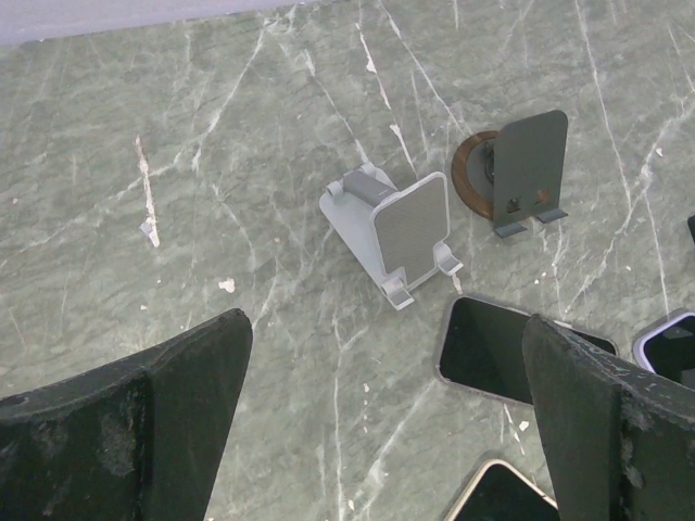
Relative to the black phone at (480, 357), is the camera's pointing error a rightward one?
No
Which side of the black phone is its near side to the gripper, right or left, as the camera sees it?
Left
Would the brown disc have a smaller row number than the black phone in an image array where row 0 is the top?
Yes
